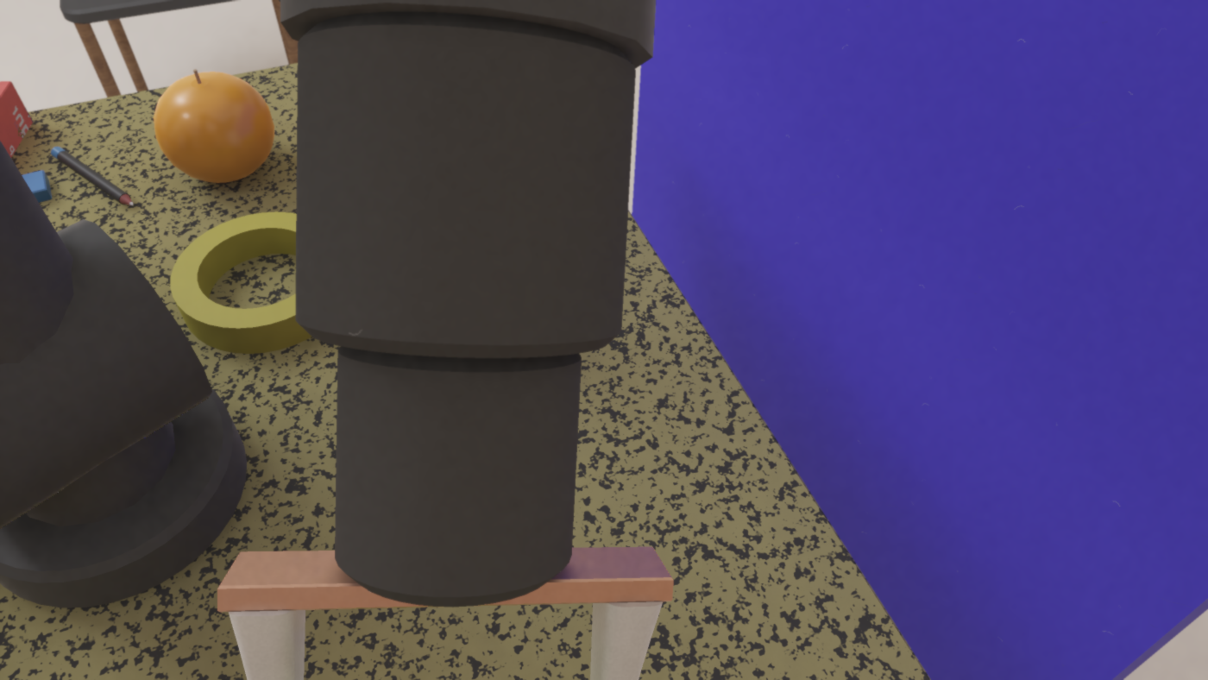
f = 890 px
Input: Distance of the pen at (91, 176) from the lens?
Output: Measured from the camera, the pen at (91, 176) is 663 millimeters away.
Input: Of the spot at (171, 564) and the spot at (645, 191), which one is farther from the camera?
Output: Comparing the spot at (645, 191) with the spot at (171, 564), the object at greater depth is the spot at (645, 191).
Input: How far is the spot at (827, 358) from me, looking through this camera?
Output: In camera coordinates, the spot at (827, 358) has a depth of 740 millimeters.
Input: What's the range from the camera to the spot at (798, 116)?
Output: From where the picture was taken, the spot at (798, 116) is about 681 millimeters away.
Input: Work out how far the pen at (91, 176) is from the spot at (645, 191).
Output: distance from the pen at (91, 176) to the spot at (645, 191) is roughly 565 millimeters
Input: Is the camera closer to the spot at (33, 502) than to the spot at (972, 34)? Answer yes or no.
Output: yes
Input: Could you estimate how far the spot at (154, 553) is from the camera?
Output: The spot at (154, 553) is at a depth of 439 millimeters.
